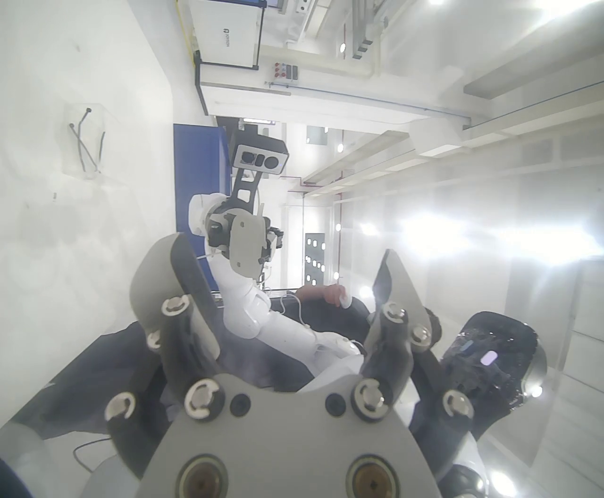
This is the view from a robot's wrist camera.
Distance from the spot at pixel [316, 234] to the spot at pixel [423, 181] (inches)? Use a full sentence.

In the real scene, the spot at pixel [423, 181] and the spot at pixel [316, 234] are separated by 141.8 in, point to point.

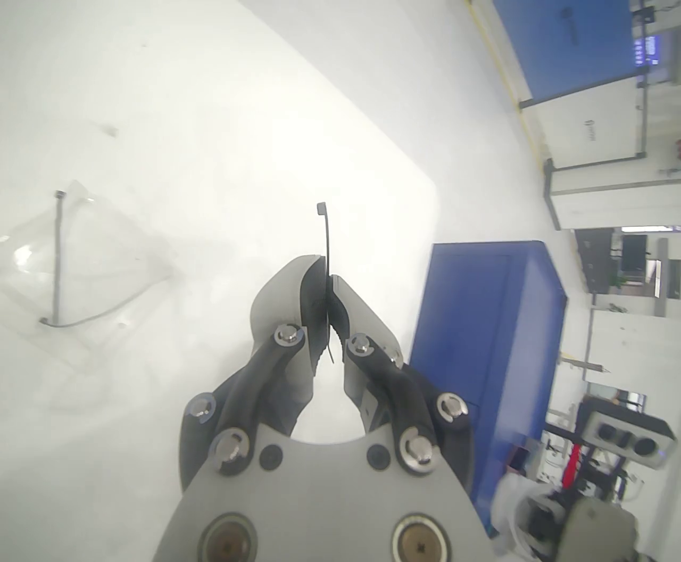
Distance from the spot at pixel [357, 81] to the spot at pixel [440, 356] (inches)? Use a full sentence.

In the real scene, the spot at pixel [440, 356] and the spot at pixel [357, 81] are separated by 53.8 in, point to point.

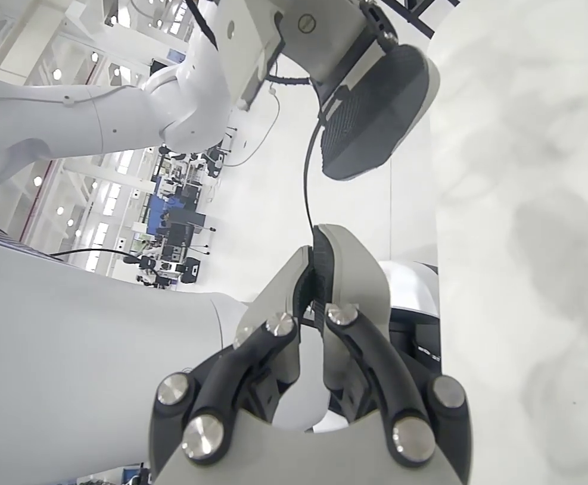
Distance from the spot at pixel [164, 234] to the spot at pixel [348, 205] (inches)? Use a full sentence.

In the real scene, the spot at pixel [348, 205] and the spot at pixel [164, 234] are separated by 137.9 in, point to point.

